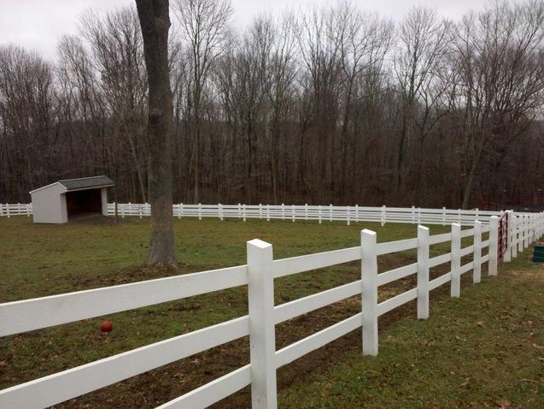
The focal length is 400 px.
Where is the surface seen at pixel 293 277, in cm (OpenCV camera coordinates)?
(46, 157, 863)

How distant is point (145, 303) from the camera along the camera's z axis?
2288 millimetres

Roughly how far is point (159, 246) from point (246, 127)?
116 ft

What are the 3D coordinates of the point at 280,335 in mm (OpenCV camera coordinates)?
(111, 1696, 5187)

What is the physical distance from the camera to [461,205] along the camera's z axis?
35.7 meters

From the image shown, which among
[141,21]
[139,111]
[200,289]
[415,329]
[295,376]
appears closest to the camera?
[200,289]

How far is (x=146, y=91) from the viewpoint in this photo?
34.3 meters

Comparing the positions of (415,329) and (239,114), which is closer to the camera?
(415,329)

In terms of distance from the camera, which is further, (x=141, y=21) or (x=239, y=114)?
(x=239, y=114)

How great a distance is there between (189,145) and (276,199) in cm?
1139

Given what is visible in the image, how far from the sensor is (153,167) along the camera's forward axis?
28.6 ft

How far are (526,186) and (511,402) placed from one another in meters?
38.1

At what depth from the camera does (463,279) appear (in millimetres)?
8886

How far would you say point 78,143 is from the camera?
4549 cm

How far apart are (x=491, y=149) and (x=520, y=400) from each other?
114 ft

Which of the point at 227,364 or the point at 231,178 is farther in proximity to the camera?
the point at 231,178

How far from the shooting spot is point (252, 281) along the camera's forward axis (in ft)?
9.68

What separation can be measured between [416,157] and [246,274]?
127 feet

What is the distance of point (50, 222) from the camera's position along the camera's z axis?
90.9 ft

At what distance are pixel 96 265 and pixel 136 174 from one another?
120 feet

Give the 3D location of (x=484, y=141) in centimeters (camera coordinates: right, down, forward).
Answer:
(1734, -512, 3267)

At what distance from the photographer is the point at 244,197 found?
43.1 m

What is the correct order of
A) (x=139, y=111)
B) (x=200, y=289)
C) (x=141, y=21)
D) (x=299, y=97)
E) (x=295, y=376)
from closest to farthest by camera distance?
(x=200, y=289) < (x=295, y=376) < (x=141, y=21) < (x=139, y=111) < (x=299, y=97)
